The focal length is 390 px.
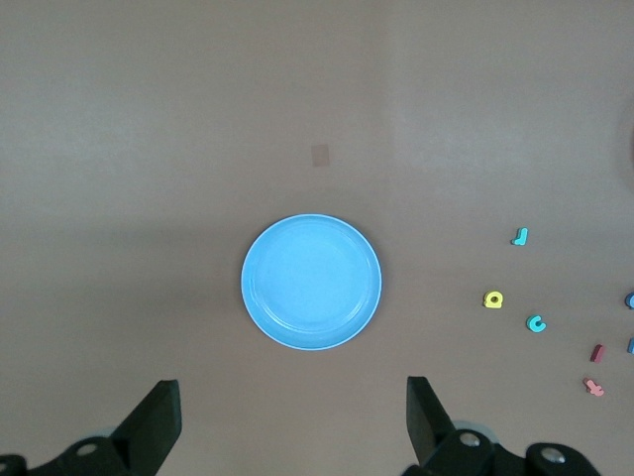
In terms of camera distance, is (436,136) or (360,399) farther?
(360,399)

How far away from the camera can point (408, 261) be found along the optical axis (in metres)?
0.562

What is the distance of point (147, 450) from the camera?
121mm

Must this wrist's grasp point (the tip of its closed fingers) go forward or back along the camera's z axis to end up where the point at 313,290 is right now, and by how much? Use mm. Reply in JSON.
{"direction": "forward", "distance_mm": 399}

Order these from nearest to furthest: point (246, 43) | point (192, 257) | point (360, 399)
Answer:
point (246, 43), point (192, 257), point (360, 399)

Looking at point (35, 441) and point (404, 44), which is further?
point (35, 441)

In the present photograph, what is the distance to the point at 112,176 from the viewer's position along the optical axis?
539 millimetres

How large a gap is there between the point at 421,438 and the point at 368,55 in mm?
504

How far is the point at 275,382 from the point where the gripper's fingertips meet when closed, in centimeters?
45.6

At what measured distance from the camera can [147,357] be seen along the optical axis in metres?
0.582

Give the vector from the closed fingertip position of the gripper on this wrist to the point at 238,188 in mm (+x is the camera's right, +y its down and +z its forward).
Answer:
(-106, -138, 380)

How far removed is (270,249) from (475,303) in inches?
12.36

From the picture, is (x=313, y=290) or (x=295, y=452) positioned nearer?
(x=313, y=290)

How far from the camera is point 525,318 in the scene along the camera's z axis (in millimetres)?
577

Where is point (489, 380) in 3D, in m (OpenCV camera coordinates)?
(0.264, 0.214, 0.592)

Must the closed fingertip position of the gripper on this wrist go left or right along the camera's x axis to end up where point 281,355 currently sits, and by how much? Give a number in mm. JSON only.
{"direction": "left", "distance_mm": 48}

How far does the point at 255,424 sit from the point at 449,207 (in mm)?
446

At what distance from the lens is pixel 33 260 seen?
557 millimetres

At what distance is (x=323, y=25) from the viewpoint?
1.678 feet

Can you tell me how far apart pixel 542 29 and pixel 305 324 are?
1.720 feet

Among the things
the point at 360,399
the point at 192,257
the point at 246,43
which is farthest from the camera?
the point at 360,399

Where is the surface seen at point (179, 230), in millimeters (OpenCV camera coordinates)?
(-202, -17, 552)

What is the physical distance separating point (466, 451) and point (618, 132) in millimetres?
617

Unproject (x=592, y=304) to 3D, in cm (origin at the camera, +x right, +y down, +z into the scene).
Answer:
(41.2, 9.5, 57.5)

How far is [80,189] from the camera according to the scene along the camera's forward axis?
54.2 cm

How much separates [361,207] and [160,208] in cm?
28.6

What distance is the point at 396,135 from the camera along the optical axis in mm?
535
